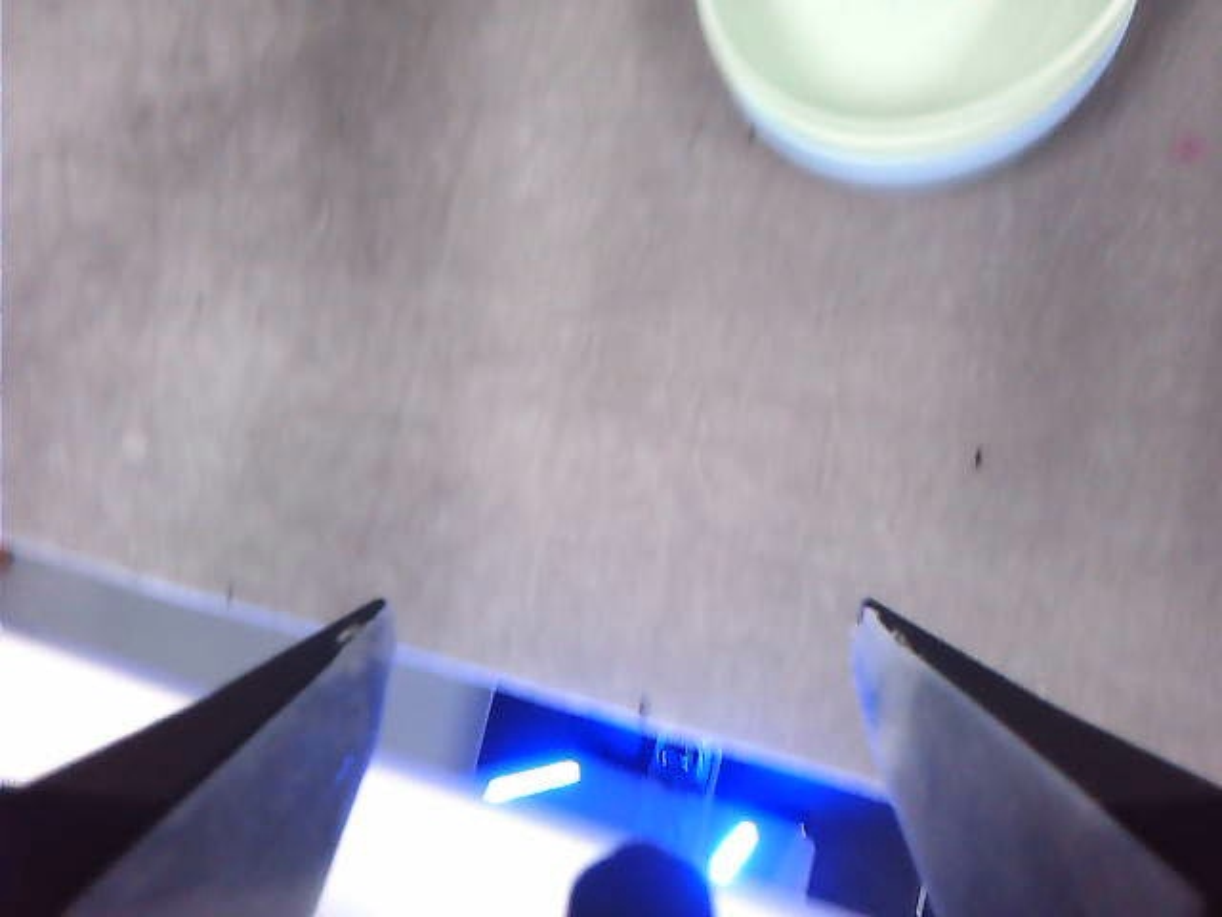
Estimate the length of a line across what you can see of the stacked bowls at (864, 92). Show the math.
Physical span: about 11.4 cm
Edges: (730, 92), (1087, 92)
Span in pixels = 1087 - 730 = 357 px
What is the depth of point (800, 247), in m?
0.35
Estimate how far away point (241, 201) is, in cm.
45.7
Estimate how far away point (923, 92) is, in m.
0.32
